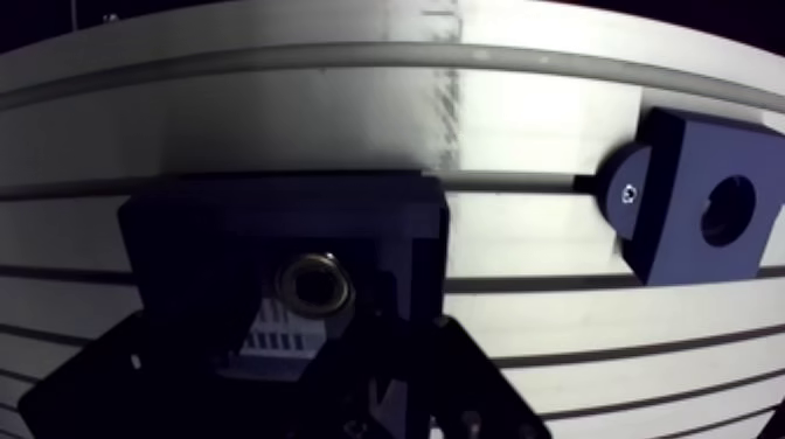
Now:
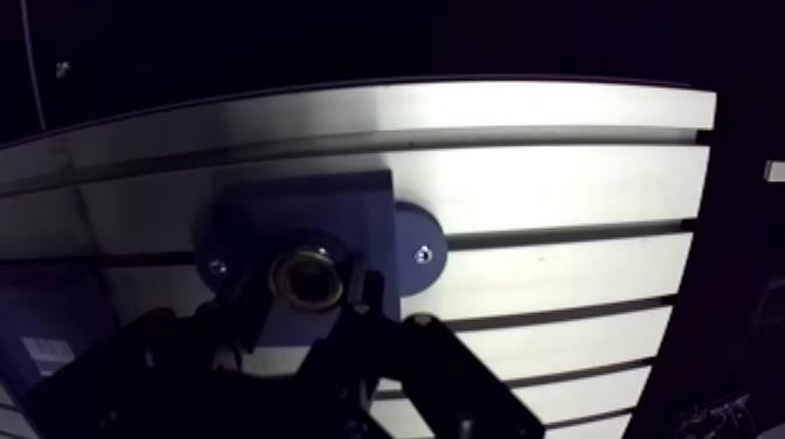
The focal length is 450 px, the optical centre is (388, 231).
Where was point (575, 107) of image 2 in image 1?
out of view
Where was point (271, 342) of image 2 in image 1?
[670, 280]
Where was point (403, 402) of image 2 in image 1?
[686, 353]
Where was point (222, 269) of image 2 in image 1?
[632, 199]
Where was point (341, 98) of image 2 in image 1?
[750, 55]
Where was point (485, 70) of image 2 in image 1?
out of view
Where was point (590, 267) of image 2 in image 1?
out of view
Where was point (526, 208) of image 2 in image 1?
out of view
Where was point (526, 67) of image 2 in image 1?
out of view
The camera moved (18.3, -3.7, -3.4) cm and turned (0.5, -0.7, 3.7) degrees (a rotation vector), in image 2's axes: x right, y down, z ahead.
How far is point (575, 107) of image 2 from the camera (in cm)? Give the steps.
In image 1: out of view, so can't triangulate
Estimated depth: about 17.9 cm
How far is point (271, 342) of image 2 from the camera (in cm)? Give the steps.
In image 1: (670, 280)
Lens distortion: too large to triangulate
Estimated depth: about 20.1 cm
